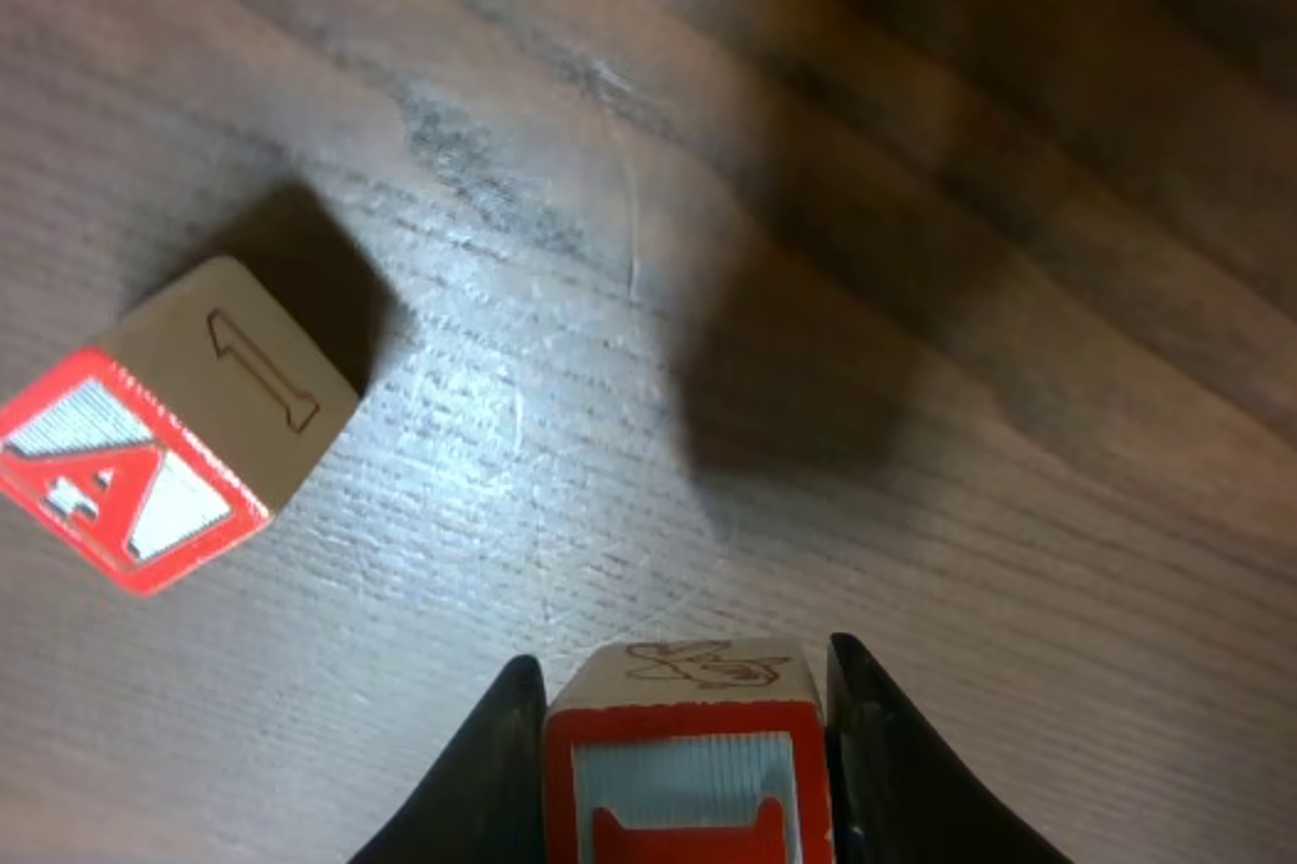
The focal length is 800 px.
Prompt: How wide is the cube at 153,449 where the fingers would close on it?
Response: 0.03 m.

Prompt: How far away does the cube at 153,449 sit from the point where this was shot?
1) 0.06 m
2) 0.04 m
3) 0.10 m
Response: 3) 0.10 m

